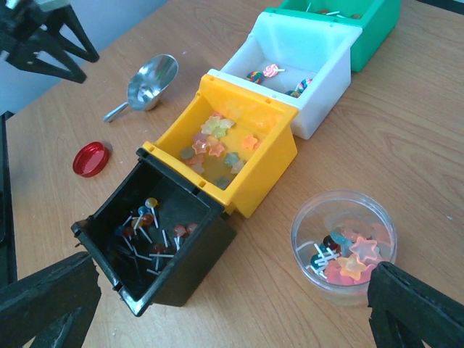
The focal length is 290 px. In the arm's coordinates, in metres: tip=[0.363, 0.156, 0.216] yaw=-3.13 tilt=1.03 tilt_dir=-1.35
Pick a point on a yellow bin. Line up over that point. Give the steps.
Yellow bin: at (259, 116)
Going straight down, the gripper lands at: (310, 320)
Offset right in the picture ≈ -0.025 m
Offset up in the picture ≈ 0.208 m
Picture right, in the arm's axes = (cos(yaw), sin(yaw)) = (cos(-3.13), sin(-3.13)) = (-1.000, -0.012)
Picture up, in the arm's axes = (-sin(yaw), cos(yaw)) = (0.012, -1.000)
Move = offset right * picture right + offset up * picture up = -0.025 * (-1.000, -0.012) + 0.208 * (0.012, -1.000) = (0.027, -0.208) m
Target = tip + move = (0.363, 0.156) + (0.027, -0.208) = (0.390, -0.052) m
Distance to move = sqrt(0.027^2 + (-0.208)^2) = 0.210 m
Lined up before the move (within 0.02 m)? 0.210 >= 0.02, so no
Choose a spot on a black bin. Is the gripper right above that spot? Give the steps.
Black bin: at (184, 204)
Going straight down, the gripper lands at: (310, 320)
Offset right in the picture ≈ -0.141 m
Offset up in the picture ≈ 0.136 m
Picture right, in the arm's axes = (cos(yaw), sin(yaw)) = (cos(-3.13), sin(-3.13)) = (-1.000, -0.012)
Picture up, in the arm's axes = (-sin(yaw), cos(yaw)) = (0.012, -1.000)
Move = offset right * picture right + offset up * picture up = -0.141 * (-1.000, -0.012) + 0.136 * (0.012, -1.000) = (0.143, -0.134) m
Target = tip + move = (0.363, 0.156) + (0.143, -0.134) = (0.506, 0.022) m
Distance to move = sqrt(0.143^2 + (-0.134)^2) = 0.196 m
Lined up (within 0.02 m)? 0.196 >= 0.02, so no
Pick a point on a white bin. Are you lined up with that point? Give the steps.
White bin: at (312, 48)
Going straight down, the gripper lands at: (310, 320)
Offset right in the picture ≈ 0.048 m
Offset up in the picture ≈ 0.304 m
Picture right, in the arm's axes = (cos(yaw), sin(yaw)) = (cos(-3.13), sin(-3.13)) = (-1.000, -0.012)
Picture up, in the arm's axes = (-sin(yaw), cos(yaw)) = (0.012, -1.000)
Move = offset right * picture right + offset up * picture up = 0.048 * (-1.000, -0.012) + 0.304 * (0.012, -1.000) = (-0.044, -0.305) m
Target = tip + move = (0.363, 0.156) + (-0.044, -0.305) = (0.319, -0.149) m
Distance to move = sqrt((-0.044)^2 + (-0.305)^2) = 0.308 m
Lined up (within 0.02 m)? 0.308 >= 0.02, so no
